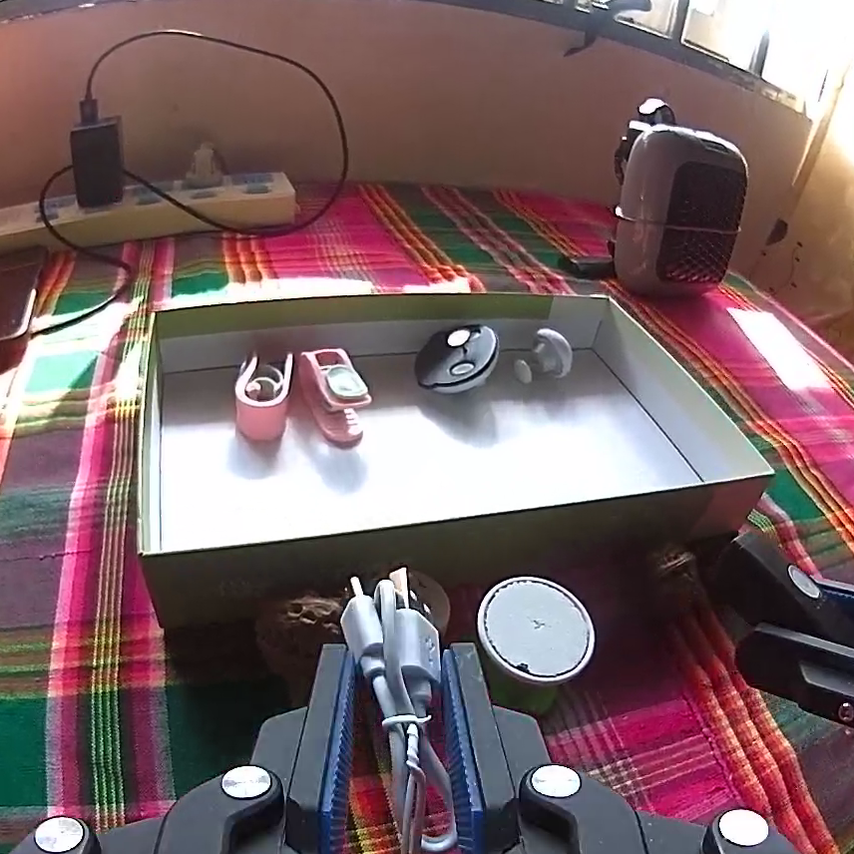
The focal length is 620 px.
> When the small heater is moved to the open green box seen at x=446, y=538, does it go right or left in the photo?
Left.
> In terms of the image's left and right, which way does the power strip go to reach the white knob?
Right.
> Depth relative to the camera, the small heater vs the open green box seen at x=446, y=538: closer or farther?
Farther.
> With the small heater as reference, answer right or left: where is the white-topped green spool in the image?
Left.
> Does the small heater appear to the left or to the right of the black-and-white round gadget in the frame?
Right.
